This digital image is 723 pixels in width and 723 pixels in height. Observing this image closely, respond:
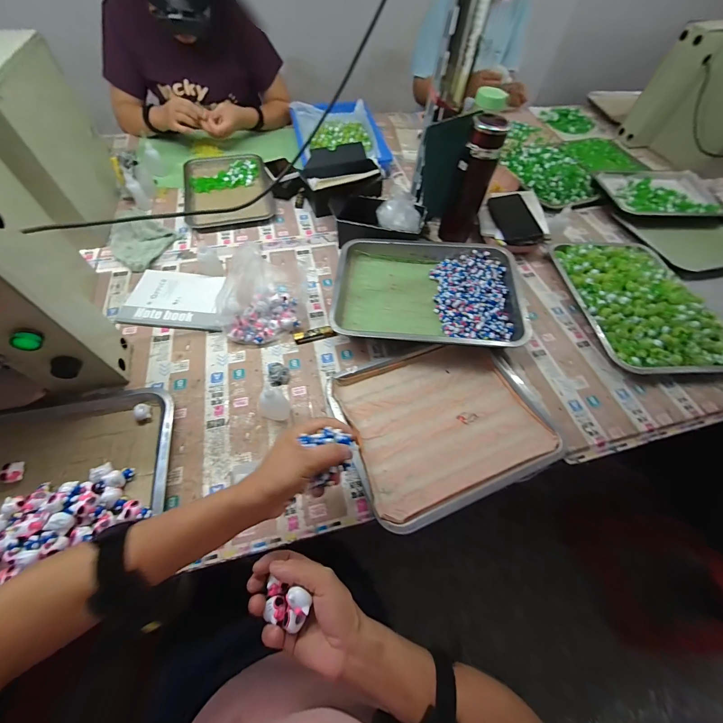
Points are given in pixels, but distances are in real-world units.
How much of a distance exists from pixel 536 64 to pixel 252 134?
1.76 meters

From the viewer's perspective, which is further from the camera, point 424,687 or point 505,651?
point 505,651

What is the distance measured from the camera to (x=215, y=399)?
0.50 meters

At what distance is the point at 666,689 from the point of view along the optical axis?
776 mm

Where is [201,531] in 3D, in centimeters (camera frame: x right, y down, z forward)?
(-14.4, 15.3, 27.8)

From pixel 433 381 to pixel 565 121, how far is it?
1083mm

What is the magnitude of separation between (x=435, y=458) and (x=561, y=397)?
0.772 ft

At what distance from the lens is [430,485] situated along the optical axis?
44.3cm

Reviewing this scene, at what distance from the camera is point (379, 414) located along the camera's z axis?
1.657ft

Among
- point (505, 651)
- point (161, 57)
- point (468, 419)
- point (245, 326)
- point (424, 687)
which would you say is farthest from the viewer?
point (505, 651)

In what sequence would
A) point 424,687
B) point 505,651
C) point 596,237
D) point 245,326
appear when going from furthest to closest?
1. point 505,651
2. point 596,237
3. point 245,326
4. point 424,687

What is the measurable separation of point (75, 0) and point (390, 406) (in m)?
2.26

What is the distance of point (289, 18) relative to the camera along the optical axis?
61.56 inches

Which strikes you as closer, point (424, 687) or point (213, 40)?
point (424, 687)

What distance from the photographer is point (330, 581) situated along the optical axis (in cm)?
30.3

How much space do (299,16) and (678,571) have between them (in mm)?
2600

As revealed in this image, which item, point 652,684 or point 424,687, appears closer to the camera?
point 424,687

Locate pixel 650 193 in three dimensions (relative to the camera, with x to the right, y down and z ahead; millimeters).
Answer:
(722, -421, 775)

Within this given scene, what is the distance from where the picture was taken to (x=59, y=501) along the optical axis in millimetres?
381

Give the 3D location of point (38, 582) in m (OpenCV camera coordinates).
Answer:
(-0.247, 0.169, 0.237)

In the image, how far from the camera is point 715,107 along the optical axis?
796mm

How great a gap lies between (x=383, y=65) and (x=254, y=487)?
2.47m

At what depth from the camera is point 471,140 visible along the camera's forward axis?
1.809 ft
